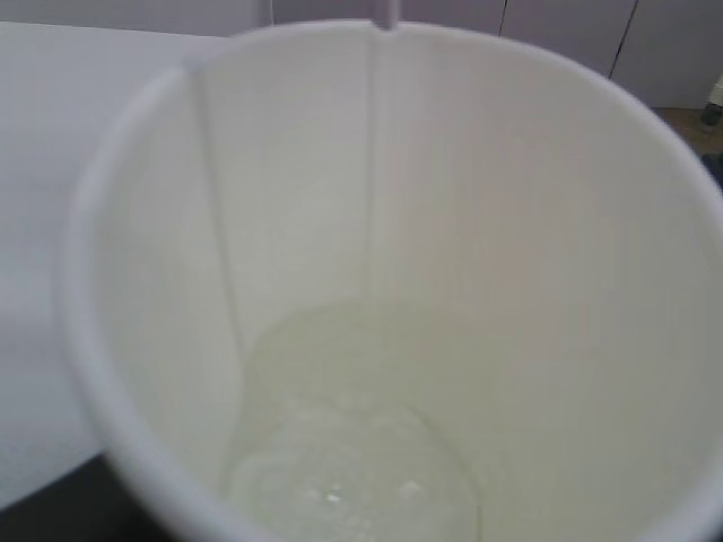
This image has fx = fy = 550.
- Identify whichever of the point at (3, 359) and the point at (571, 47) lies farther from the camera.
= point at (571, 47)
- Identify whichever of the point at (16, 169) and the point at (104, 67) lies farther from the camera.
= point at (104, 67)
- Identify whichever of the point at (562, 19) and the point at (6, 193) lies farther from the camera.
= point at (562, 19)
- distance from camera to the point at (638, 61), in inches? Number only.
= 66
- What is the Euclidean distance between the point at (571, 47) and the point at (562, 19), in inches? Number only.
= 4
